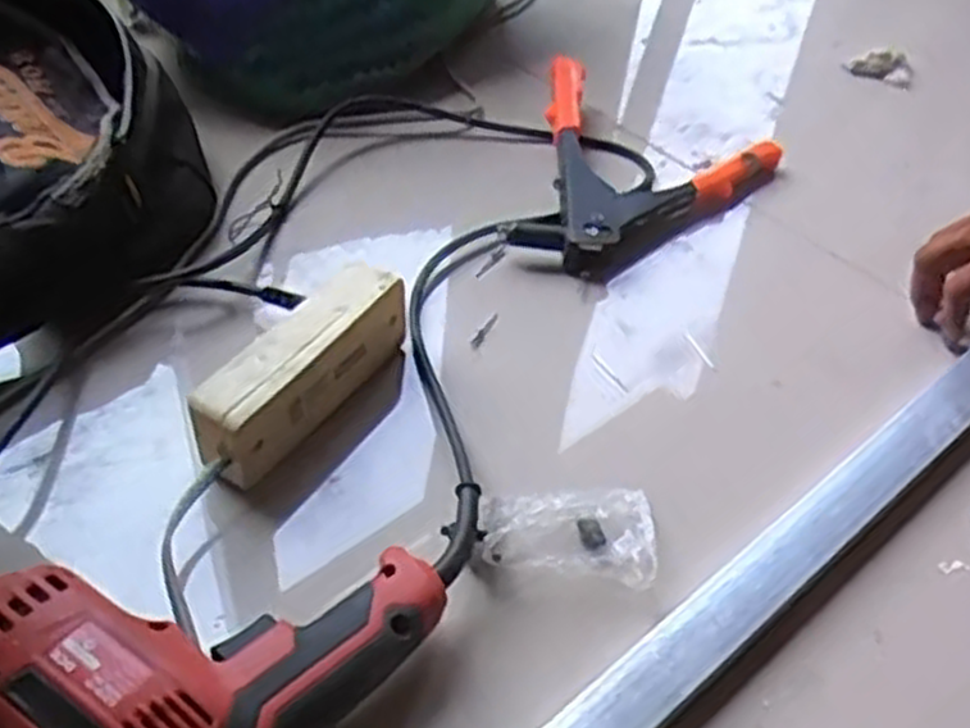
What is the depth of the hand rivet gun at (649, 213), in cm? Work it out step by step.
Edge pixels: (556, 154), (782, 154)
Real size ≈ 17.7 cm
Apparent size = 782 − 556 = 226 px
Focal length ≈ 1010 px
Distance from the camera = focal length × real size ÷ apparent size = 1010 × 17.7 ÷ 226 = 79.1 cm
